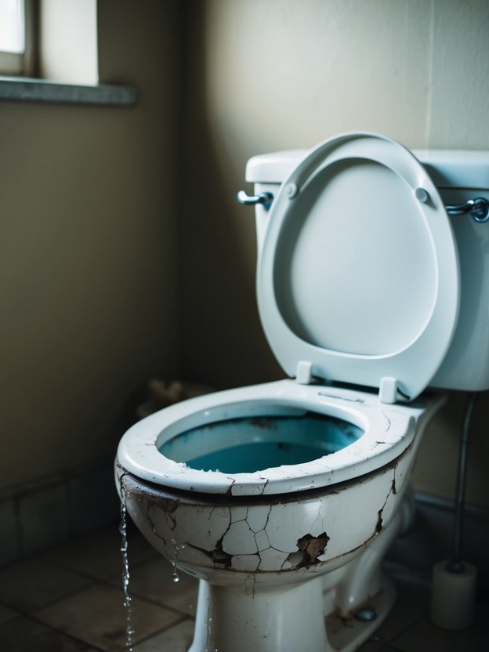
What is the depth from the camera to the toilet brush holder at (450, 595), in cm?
147.2
